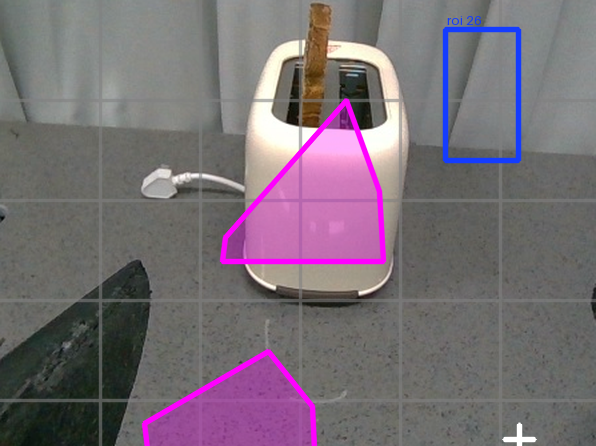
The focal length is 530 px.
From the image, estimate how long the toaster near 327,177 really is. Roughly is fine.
About 0.25 m
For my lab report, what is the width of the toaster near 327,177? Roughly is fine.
About 0.12 m
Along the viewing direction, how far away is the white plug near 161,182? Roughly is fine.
About 0.57 m
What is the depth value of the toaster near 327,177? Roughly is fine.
About 0.39 m
